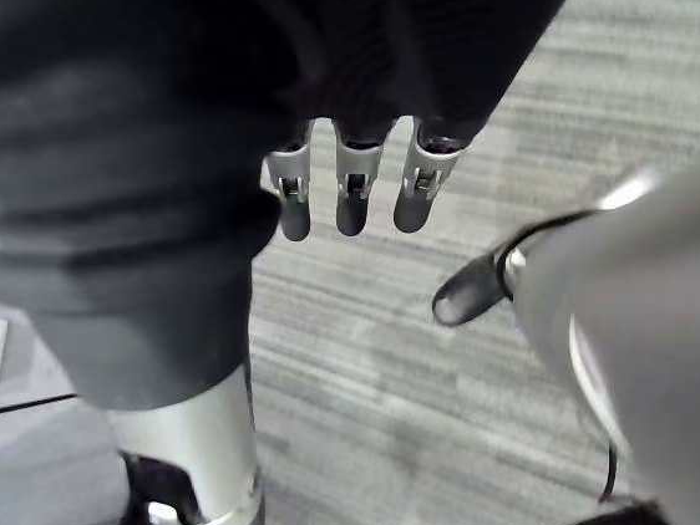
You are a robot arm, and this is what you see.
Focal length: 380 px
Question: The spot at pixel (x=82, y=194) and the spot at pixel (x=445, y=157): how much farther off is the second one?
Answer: ~7.6 centimetres

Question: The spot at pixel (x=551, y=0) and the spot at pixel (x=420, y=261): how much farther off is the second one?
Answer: ~58.9 centimetres

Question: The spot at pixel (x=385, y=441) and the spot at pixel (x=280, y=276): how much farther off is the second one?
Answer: ~9.7 centimetres

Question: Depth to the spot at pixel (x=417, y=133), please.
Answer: ~11.6 centimetres

